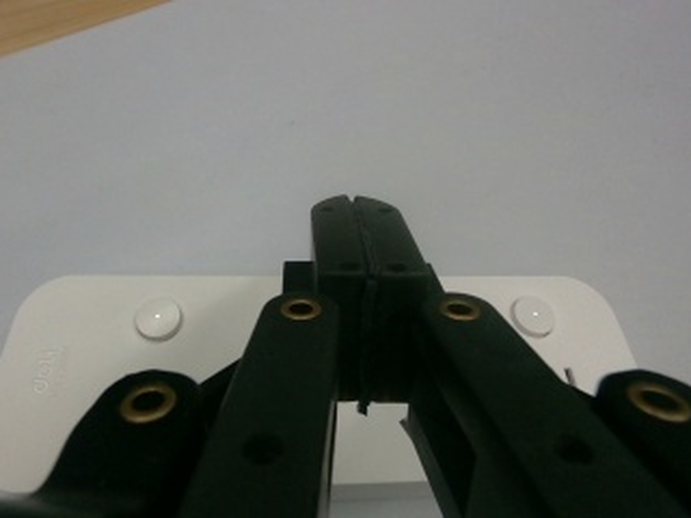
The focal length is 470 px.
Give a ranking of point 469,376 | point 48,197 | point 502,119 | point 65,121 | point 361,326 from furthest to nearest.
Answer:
point 502,119 → point 65,121 → point 48,197 → point 361,326 → point 469,376

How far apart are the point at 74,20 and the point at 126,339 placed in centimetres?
26.7

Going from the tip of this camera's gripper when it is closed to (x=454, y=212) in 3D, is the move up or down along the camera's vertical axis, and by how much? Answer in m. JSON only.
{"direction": "up", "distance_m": 0.025}

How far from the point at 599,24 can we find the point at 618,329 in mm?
270

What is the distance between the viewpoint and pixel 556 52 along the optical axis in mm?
316

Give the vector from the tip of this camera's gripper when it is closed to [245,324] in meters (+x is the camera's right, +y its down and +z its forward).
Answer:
(-0.036, 0.020, 0.040)

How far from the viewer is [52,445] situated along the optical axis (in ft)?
0.412

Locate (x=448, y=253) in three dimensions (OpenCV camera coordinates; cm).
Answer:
(4.6, -0.2, 21.8)

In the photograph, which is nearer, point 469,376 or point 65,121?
point 469,376

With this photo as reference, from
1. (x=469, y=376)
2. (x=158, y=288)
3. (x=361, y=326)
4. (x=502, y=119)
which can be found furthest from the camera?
(x=502, y=119)

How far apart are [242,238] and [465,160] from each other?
0.125 meters

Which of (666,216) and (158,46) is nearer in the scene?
(666,216)

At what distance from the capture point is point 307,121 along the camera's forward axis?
0.838ft

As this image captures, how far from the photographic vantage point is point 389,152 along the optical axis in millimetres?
250

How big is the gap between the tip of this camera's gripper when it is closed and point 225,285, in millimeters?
65

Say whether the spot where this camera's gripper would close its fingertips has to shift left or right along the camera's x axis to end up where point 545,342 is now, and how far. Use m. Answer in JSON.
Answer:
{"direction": "right", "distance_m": 0.065}

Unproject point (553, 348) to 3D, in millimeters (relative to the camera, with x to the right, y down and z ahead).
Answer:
(70, 30, 163)

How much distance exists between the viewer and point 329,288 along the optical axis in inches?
3.28

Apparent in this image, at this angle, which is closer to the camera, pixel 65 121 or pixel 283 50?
pixel 65 121

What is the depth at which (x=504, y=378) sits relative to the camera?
0.063 meters

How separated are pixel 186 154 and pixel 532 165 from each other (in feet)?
0.593

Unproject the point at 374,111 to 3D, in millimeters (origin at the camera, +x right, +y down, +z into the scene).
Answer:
(16, -84, 266)

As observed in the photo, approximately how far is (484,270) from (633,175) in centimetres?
11.3

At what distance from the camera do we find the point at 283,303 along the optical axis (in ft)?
0.253

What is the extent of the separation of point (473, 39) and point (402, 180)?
0.465 feet

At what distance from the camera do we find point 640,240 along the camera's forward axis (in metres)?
0.234

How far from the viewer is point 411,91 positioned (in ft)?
0.916
